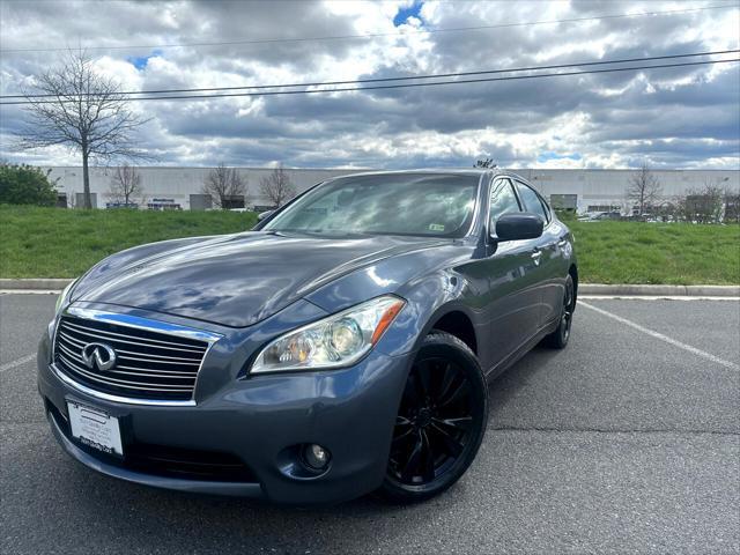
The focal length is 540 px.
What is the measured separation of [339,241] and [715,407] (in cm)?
268

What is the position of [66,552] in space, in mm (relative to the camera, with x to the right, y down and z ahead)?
(-1103, 998, 1961)

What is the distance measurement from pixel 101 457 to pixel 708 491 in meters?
2.58

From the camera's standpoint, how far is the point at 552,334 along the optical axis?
469 cm

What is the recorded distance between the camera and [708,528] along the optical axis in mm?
2150

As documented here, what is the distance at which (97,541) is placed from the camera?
202 cm

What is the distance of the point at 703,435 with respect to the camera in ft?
10.0

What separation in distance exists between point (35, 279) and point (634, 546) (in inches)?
349

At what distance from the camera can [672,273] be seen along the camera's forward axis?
895 cm

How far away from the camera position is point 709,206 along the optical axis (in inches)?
1046

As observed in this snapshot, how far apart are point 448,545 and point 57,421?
1650 millimetres

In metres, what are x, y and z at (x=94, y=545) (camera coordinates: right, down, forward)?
(-1.02, 0.99, 2.00)

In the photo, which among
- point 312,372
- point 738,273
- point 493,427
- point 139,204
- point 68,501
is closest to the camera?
point 312,372

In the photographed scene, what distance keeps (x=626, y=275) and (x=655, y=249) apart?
2.68m

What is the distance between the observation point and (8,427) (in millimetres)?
3043

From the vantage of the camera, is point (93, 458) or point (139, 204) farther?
point (139, 204)

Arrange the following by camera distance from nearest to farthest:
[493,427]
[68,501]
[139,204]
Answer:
[68,501] → [493,427] → [139,204]

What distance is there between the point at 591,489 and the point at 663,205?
169 feet

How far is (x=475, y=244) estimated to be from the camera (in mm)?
2873

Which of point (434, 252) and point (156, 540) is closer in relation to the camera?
point (156, 540)

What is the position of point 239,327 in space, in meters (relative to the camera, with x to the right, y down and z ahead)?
(-0.45, 0.17, 1.85)

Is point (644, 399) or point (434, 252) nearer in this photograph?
point (434, 252)

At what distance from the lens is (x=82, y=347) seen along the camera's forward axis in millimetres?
2043
